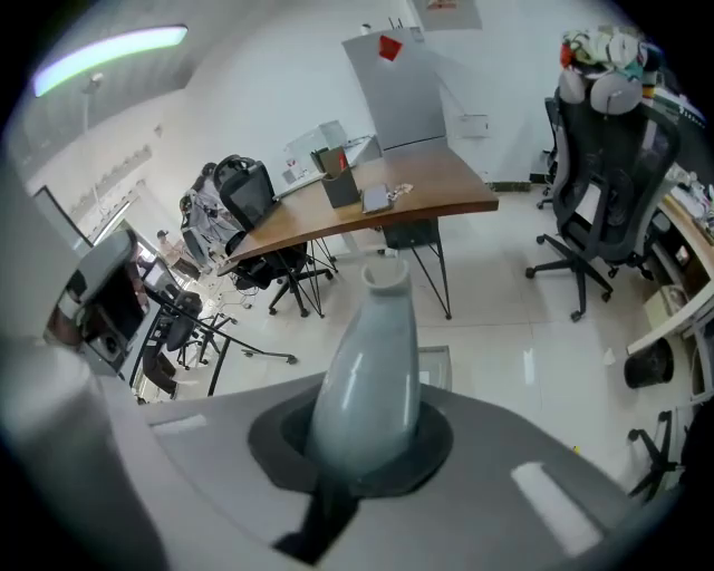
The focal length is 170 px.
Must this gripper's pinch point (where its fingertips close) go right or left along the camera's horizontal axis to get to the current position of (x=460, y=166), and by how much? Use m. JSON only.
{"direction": "right", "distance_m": 0.331}

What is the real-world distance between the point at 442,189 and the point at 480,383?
848 millimetres

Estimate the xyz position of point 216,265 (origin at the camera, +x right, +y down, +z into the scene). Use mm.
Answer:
(-2788, -405, 2742)

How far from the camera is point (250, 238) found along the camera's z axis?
0.69 meters

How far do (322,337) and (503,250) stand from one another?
57.05 inches

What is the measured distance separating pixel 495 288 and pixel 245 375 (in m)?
1.92

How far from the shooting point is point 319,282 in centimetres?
145.4

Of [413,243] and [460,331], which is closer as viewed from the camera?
[460,331]

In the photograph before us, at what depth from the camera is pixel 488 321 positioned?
2.592 feet

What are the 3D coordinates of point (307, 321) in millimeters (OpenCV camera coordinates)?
(-388, 269, 1238)

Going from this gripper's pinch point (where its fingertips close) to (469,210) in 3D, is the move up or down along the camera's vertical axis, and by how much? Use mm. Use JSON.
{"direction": "up", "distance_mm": 224}

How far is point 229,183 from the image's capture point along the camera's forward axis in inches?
23.67

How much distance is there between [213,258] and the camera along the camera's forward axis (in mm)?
2721

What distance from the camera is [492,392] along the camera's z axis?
58.9cm

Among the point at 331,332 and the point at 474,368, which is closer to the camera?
the point at 474,368

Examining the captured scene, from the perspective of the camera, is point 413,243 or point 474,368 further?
point 413,243

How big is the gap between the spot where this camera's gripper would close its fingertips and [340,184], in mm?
488

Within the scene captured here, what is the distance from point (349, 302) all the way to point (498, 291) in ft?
3.24

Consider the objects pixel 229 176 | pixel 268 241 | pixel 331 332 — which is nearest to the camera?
pixel 268 241

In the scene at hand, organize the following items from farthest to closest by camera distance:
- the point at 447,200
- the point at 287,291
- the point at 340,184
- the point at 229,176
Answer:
the point at 287,291
the point at 229,176
the point at 340,184
the point at 447,200

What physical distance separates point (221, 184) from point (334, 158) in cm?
66.6

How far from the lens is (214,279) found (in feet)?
8.07

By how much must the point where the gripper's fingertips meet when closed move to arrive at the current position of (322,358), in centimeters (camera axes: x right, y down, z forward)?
(-22.0, 40.9, 91.2)

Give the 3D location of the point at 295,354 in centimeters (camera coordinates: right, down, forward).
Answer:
(-44.8, 48.0, 110.7)

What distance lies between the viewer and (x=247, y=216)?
0.74 metres

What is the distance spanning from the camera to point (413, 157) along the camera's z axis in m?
0.58

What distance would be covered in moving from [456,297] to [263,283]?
124.9cm
